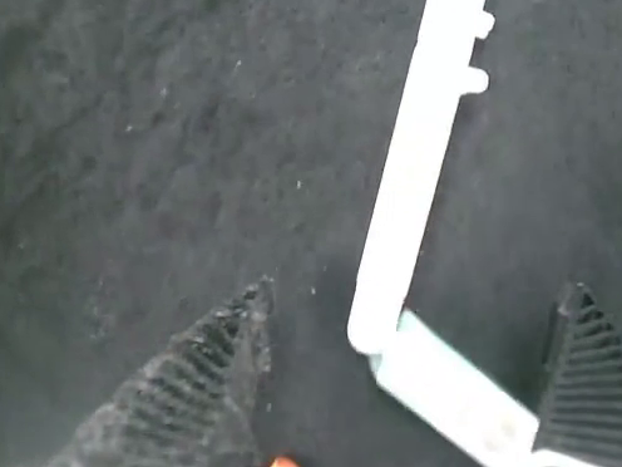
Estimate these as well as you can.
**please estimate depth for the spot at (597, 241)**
147 millimetres

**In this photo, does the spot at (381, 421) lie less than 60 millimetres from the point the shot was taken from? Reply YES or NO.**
NO

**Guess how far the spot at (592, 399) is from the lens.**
91 millimetres

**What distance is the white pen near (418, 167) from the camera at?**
138 millimetres

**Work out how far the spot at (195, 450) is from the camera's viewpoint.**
86 millimetres

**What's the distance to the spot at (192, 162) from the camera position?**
142 millimetres

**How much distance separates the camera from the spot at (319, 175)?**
143 millimetres

